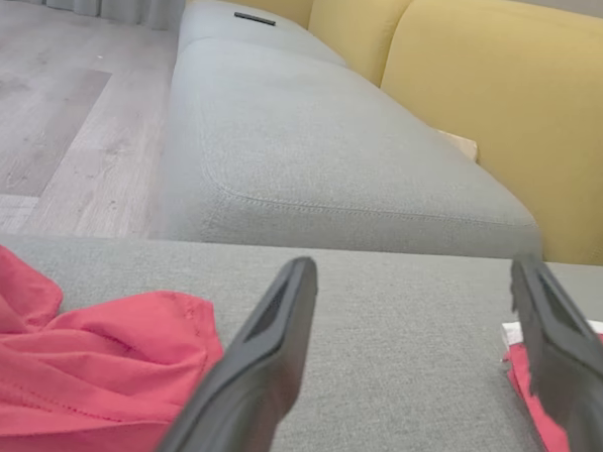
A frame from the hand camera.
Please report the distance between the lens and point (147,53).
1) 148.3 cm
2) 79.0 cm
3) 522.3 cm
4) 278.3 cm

4

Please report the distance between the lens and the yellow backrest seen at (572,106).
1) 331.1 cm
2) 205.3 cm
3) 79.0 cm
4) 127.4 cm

3

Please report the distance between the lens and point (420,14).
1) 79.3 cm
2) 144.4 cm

2

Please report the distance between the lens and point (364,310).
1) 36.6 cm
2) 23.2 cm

1

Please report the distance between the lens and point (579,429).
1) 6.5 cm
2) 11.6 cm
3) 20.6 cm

1

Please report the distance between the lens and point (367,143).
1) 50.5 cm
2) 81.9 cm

2

